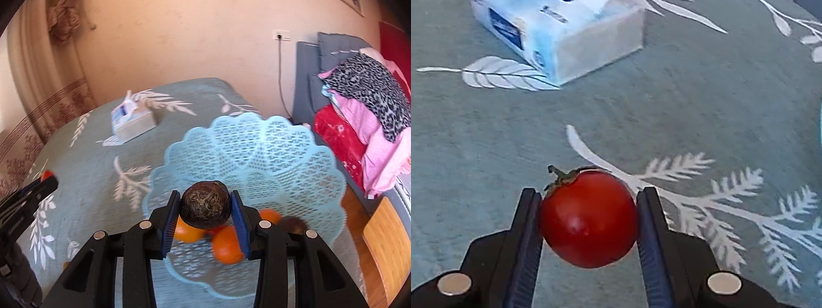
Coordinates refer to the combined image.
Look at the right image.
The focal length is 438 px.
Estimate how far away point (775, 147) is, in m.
0.285
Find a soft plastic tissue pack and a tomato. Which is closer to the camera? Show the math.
Soft plastic tissue pack: pixel (557, 19), depth: about 30.6 cm
Tomato: pixel (589, 219), depth: about 10.8 cm
Comparison: 10.8 < 30.6
Answer: tomato
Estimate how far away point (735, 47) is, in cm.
37.9
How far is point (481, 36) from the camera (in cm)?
36.5
